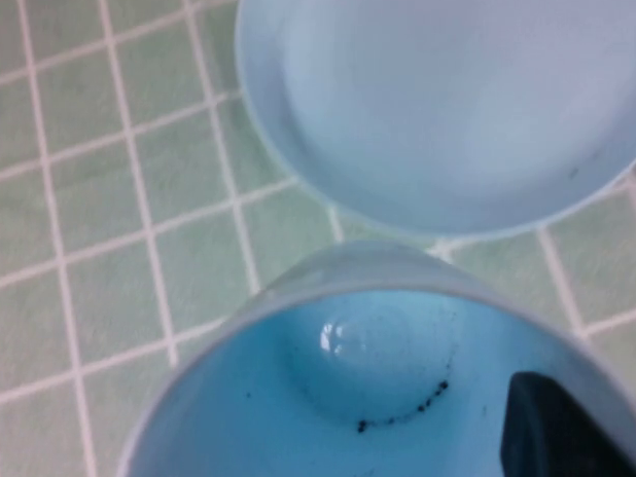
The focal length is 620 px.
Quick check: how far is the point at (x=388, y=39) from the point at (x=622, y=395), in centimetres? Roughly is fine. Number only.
25

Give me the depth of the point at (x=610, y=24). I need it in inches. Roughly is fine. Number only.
12

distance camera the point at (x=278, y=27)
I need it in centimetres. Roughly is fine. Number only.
31

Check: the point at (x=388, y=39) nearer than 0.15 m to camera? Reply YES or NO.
NO.

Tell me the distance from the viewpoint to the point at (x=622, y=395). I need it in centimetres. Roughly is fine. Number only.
10

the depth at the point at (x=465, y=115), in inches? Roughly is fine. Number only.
12

